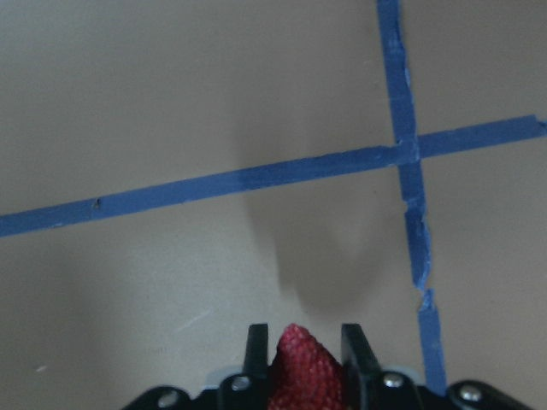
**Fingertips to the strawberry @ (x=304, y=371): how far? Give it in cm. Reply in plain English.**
Straight-line range from the fingertips to the strawberry @ (x=304, y=371): 2.5 centimeters.

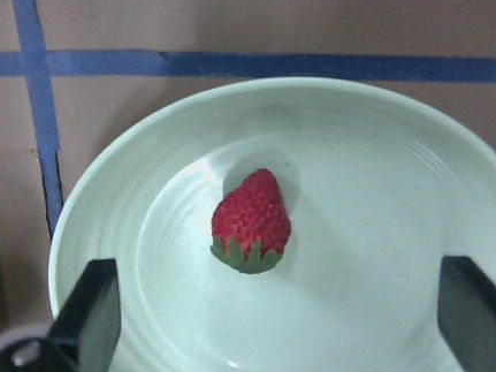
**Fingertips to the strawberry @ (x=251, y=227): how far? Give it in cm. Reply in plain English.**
Straight-line range from the fingertips to the strawberry @ (x=251, y=227): 3.5 centimeters.

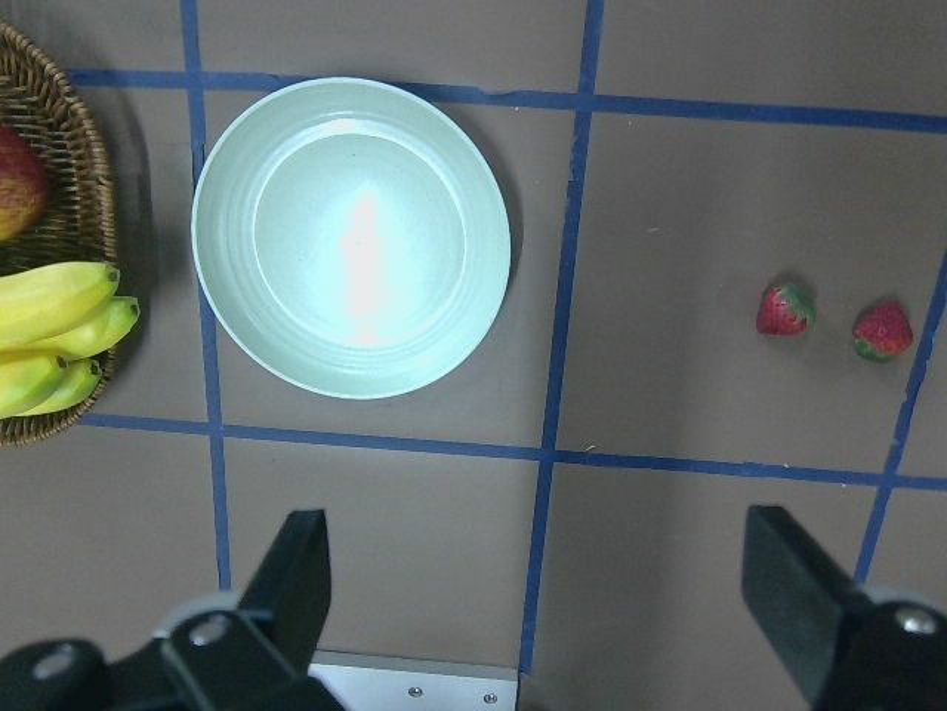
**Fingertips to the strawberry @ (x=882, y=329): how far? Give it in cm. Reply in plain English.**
Straight-line range from the fingertips to the strawberry @ (x=882, y=329): 35.4 centimeters.

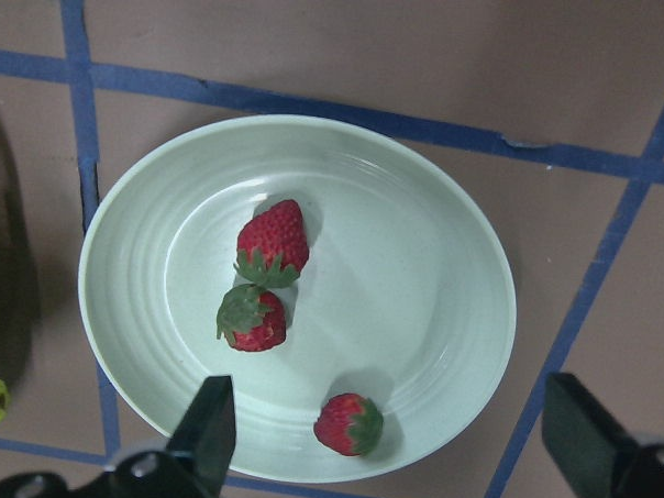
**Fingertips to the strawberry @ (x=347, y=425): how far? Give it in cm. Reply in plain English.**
Straight-line range from the fingertips to the strawberry @ (x=347, y=425): 10.8 centimeters.

